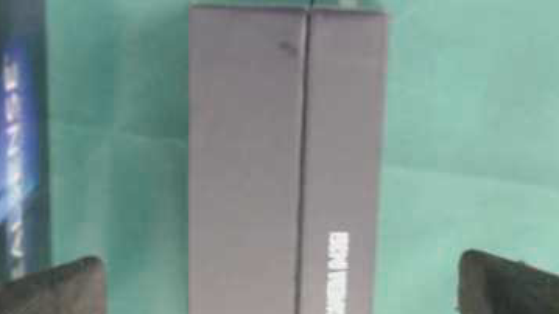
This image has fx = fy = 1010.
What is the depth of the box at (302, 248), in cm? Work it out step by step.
Physical size ~ 5.1 cm
Edge pixels: (189, 247), (374, 250)
Size in the image = sqrt((374 - 189)**2 + (250 - 247)**2) = 185 px
Distance = focal length * physical size / size in the image = 1010 * 5.1 / 185 = 27.8 cm
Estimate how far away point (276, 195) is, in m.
0.28
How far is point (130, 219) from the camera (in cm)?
37.3
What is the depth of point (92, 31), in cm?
35.4
